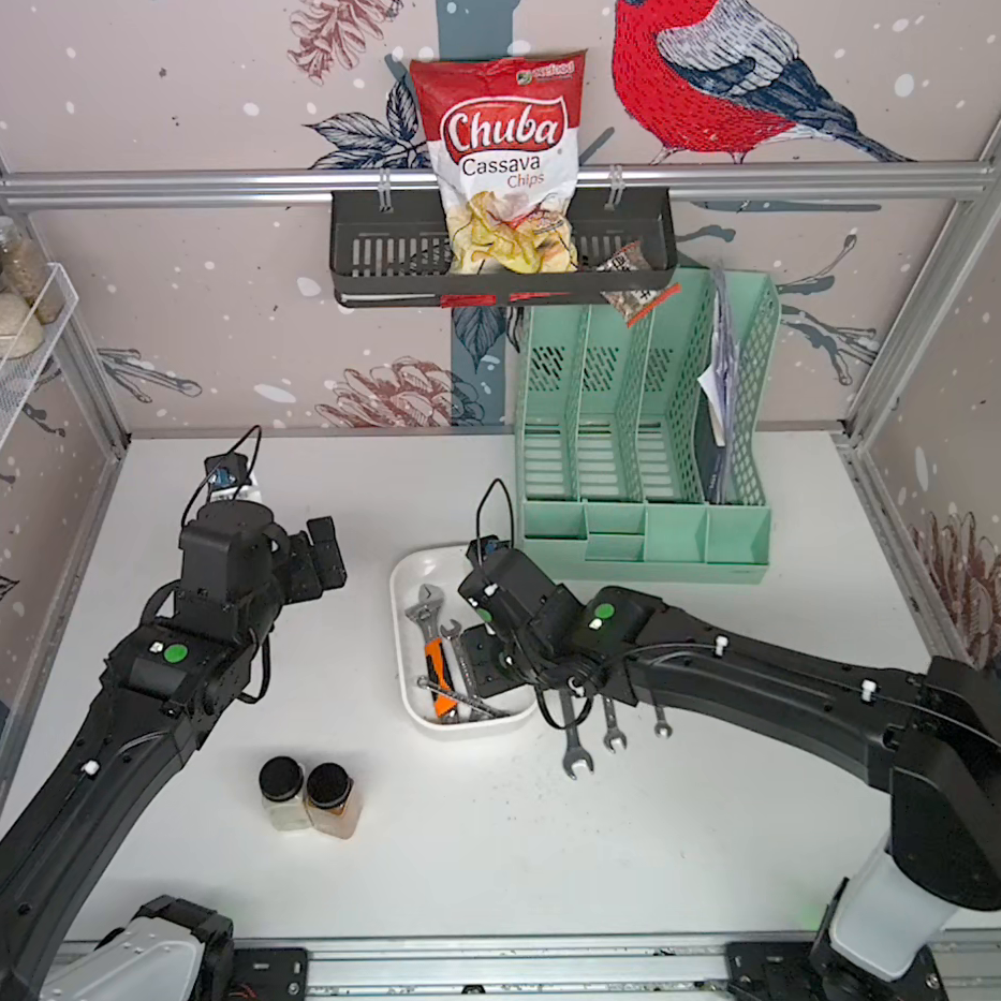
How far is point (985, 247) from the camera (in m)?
0.994
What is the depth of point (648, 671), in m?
0.559
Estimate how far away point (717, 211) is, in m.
1.022
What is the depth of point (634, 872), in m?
0.821
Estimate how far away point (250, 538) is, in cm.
57.4
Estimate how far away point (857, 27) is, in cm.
85.3
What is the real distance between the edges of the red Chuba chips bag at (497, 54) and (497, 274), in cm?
22.0
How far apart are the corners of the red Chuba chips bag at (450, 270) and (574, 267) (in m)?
0.144
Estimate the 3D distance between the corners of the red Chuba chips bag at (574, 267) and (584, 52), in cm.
21.7
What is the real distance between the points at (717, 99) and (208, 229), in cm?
64.9
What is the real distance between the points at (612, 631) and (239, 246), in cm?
73.2
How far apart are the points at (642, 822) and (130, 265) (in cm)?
96.2
